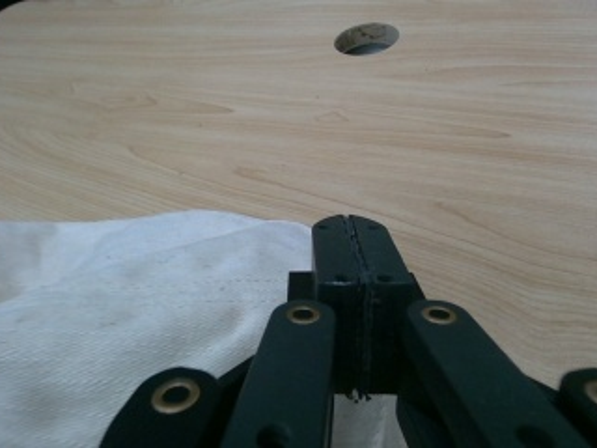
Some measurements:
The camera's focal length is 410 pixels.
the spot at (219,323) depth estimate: 12.5 cm
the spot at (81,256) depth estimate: 21.0 cm
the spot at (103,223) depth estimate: 22.4 cm
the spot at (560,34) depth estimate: 26.2 cm
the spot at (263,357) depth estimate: 6.1 cm
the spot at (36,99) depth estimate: 36.4 cm
